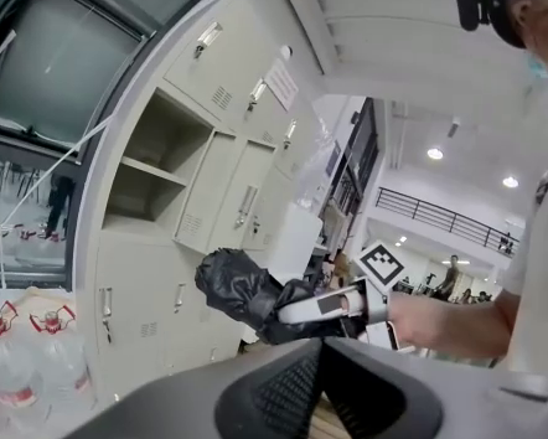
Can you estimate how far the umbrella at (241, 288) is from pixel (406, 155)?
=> roughly 275.5 inches
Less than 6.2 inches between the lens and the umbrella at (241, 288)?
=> no
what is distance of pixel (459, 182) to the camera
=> roughly 173.2 inches
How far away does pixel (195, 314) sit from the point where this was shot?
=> roughly 31.5 inches
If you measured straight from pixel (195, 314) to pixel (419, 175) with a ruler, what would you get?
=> roughly 281.6 inches
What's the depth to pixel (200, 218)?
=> roughly 25.6 inches
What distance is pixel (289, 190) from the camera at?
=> roughly 44.9 inches
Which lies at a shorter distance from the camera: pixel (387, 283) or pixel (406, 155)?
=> pixel (387, 283)
